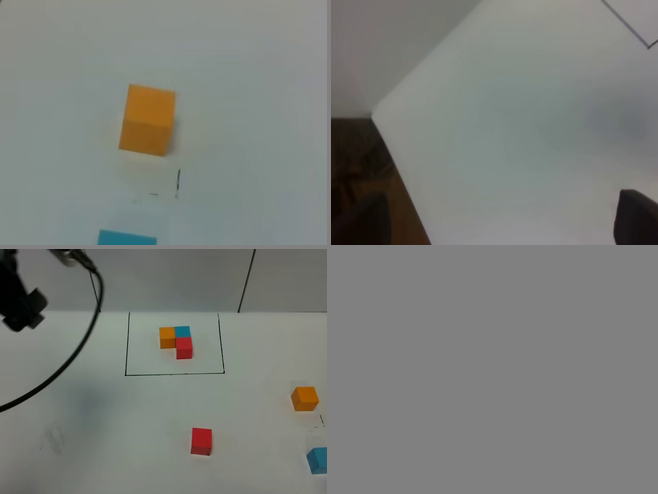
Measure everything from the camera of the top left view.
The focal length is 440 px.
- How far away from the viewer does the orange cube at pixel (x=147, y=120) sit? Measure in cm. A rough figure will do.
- about 41 cm
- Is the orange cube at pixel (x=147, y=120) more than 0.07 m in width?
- no
